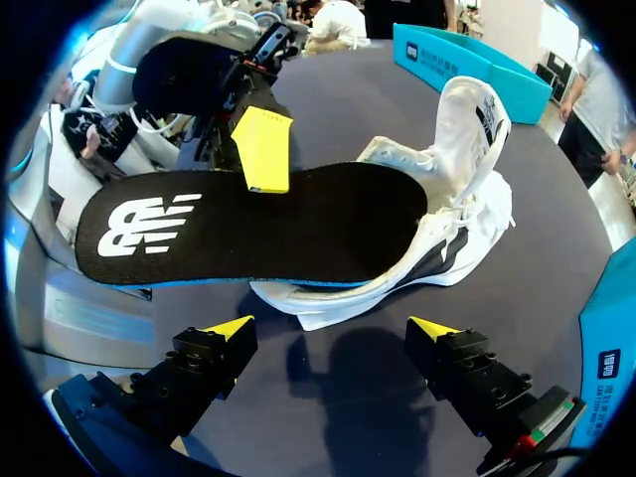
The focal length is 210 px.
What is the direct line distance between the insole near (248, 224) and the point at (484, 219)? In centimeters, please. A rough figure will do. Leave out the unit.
20

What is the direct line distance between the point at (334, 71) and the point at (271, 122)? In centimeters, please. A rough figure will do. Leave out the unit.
56

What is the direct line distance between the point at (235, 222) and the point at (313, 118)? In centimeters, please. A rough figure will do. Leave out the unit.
34

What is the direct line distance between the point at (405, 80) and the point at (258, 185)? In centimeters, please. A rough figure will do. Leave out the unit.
52

